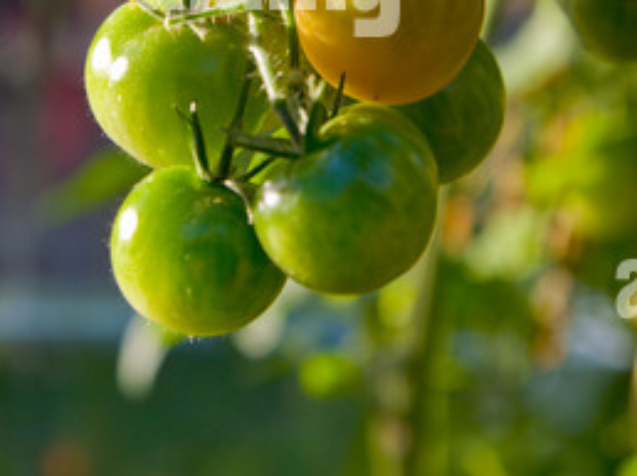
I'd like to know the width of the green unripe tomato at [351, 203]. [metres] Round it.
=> 0.03 metres.
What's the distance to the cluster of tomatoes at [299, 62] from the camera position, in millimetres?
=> 314 millimetres.
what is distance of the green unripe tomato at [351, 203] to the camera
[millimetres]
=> 300 millimetres.
